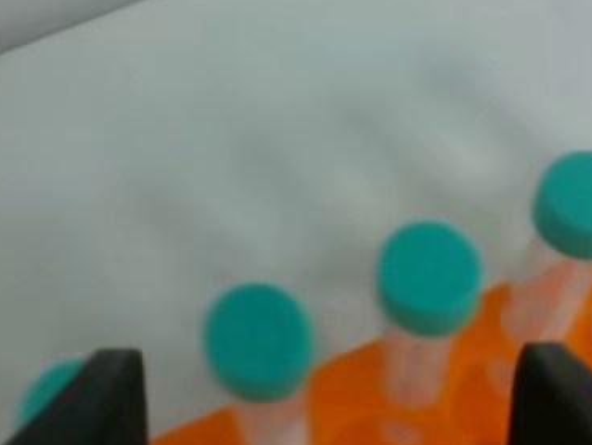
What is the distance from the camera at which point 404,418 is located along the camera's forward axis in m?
0.242

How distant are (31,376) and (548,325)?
0.160 metres

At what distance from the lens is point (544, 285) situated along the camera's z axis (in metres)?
0.213

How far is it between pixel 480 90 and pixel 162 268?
0.135m

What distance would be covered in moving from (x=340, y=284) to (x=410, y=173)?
1.98 inches

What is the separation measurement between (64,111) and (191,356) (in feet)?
0.360

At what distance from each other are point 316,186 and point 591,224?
0.157m

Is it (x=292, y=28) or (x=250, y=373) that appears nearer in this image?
(x=250, y=373)

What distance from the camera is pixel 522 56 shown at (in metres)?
0.367

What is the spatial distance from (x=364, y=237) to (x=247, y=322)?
0.147m

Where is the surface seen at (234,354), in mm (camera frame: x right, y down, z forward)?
(-11, 24, 181)

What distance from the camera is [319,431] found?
0.787 ft

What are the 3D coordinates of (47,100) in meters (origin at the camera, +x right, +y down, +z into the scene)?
(-0.092, -0.045, 0.358)

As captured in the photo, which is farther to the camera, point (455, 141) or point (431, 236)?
point (455, 141)

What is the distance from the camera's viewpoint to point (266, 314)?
0.185 meters

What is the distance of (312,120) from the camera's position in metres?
0.353

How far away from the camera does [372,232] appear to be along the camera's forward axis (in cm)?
32.7

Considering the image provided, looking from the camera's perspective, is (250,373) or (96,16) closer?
(250,373)

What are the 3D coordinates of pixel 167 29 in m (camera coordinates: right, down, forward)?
(-0.050, -0.075, 0.376)

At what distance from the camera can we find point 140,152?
34.6cm

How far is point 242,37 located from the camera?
1.227 feet
